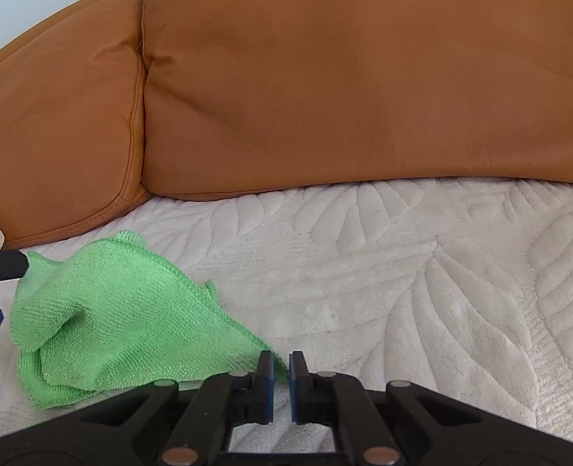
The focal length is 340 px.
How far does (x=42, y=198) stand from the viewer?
1.133ft

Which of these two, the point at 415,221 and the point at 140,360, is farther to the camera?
the point at 415,221

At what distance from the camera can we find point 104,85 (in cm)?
38.2

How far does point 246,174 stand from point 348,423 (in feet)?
1.016

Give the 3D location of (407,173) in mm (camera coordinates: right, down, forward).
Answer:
(121, -62, 330)

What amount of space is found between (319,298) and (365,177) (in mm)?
169

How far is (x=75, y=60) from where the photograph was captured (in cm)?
38.1

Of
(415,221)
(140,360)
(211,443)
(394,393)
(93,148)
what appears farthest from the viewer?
(93,148)

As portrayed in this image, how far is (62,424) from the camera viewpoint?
0.053 metres

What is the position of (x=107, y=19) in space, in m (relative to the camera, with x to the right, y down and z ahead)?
(-0.269, -0.341, 0.400)

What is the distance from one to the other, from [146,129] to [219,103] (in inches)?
4.24

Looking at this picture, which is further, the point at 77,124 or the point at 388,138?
the point at 77,124

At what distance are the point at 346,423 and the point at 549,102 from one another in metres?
0.444

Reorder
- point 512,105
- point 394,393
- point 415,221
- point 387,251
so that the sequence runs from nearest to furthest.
point 394,393
point 387,251
point 415,221
point 512,105

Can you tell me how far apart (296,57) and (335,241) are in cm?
21.4

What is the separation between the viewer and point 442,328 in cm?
17.1

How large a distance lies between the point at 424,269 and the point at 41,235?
0.415 m

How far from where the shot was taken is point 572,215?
0.262m

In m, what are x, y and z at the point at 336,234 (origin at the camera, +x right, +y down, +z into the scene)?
(0.040, 0.001, 0.273)

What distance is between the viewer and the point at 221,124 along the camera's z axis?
1.185 ft

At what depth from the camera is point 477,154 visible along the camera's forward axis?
0.318 metres

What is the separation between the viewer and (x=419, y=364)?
0.503 ft

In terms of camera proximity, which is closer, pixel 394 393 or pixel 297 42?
pixel 394 393
